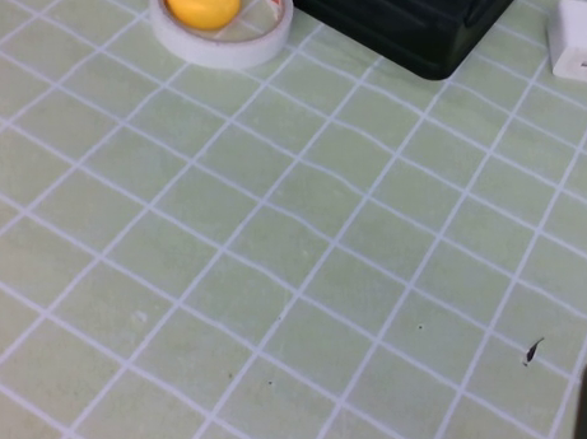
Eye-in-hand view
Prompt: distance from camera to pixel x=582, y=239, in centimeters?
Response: Its depth is about 45.1cm.

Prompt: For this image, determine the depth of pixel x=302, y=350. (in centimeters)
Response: 38.5cm, roughly.

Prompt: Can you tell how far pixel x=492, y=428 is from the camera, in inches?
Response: About 14.7in.

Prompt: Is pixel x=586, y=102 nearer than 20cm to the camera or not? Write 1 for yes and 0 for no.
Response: 0

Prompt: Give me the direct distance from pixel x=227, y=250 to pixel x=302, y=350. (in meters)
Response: Around 0.069m.

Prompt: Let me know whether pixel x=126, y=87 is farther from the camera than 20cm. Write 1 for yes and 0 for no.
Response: 1

